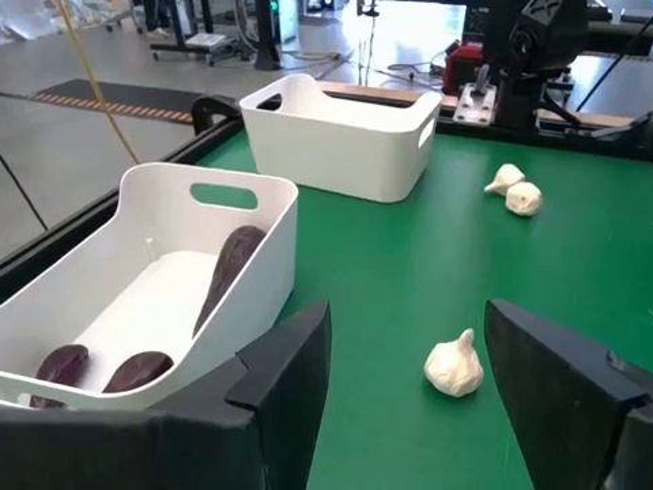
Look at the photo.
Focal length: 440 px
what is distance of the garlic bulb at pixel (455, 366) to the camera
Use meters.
I'd say 0.258 m.
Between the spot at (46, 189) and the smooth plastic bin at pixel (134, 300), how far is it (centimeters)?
About 241.3 cm.
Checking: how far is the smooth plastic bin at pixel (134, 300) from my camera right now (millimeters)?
Depth: 348 mm.
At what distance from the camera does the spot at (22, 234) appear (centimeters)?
The spot at (22, 234) sits about 203.4 cm away.
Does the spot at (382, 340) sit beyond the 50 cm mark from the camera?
No.
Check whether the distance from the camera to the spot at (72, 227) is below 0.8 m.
Yes.
